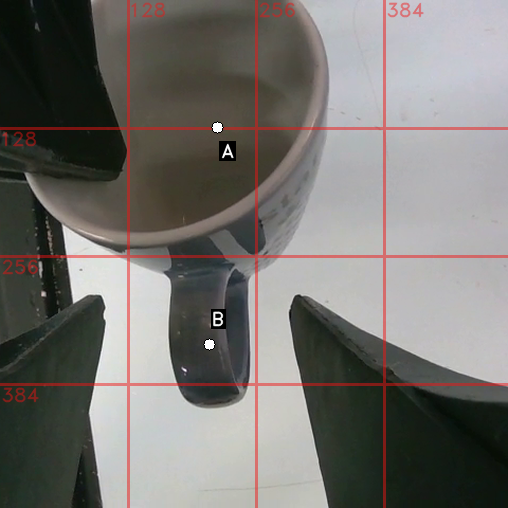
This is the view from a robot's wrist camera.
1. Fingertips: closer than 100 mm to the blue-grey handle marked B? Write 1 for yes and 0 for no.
1
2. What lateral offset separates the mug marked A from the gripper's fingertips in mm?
6 mm to the right.
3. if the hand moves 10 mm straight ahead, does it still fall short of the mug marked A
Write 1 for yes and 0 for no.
1
